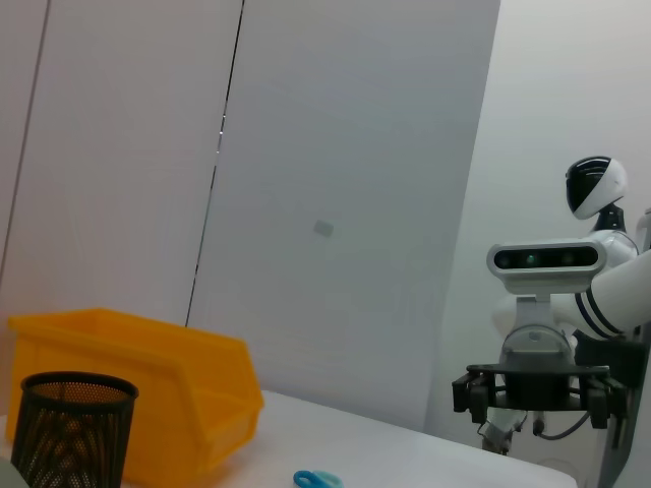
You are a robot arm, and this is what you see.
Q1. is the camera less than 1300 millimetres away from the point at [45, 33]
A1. yes

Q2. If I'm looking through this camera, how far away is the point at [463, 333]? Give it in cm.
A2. 246.1

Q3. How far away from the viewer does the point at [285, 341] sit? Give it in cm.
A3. 95.1

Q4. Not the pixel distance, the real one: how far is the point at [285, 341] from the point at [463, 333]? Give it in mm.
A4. 1646

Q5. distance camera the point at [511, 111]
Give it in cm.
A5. 243.5

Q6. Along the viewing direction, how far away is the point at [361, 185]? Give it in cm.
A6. 93.2

